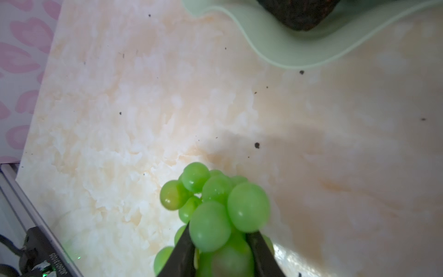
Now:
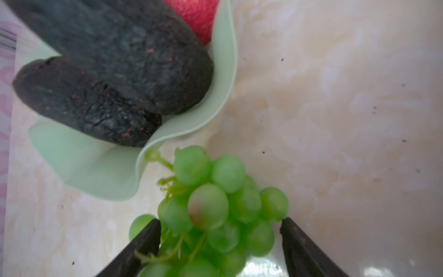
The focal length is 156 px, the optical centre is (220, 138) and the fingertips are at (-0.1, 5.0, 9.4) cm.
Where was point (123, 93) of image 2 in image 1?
out of view
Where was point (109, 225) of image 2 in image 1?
[173, 99]
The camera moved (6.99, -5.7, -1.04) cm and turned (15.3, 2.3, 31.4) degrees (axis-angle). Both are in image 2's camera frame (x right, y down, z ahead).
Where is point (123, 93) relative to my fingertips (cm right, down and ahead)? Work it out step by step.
Same point in image 1: out of view, so can't triangulate
Depth by eye ≈ 7.8 cm
Right of the camera ≈ -4.9 cm
Down from the camera ≈ -2.1 cm
From the fingertips = (right, down, depth) - fingertips = (-4.9, -2.1, 7.8) - (-0.1, 5.0, 9.4) = (-4.8, -7.1, -1.6) cm
Between the fingers? no
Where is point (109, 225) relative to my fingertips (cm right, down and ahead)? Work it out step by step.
Same point in image 1: (173, 99)
Lens distortion: small
With the camera's turn undone = (173, 99) rotated by (-15.3, -2.3, -31.4) degrees = (164, 171)
Shift in x = 164 - 109 = 55 px
Pixels from centre = 164 - 220 = -56 px
Depth = (focal length * move right - pixels from centre * move ahead) / shift = (156 * 6.99 - (-56) * (-1.04)) / 55 = (1090.44 - 58.24) / 55 = 1032.2 / 55 = 18.8 cm
Right of the camera ≈ -13.5 cm
Down from the camera ≈ 9.9 cm
From the fingertips = (right, down, depth) - fingertips = (-13.5, 9.9, 18.8) - (-0.1, 5.0, 9.4) = (-13.4, 4.9, 9.4) cm
Between the fingers? no
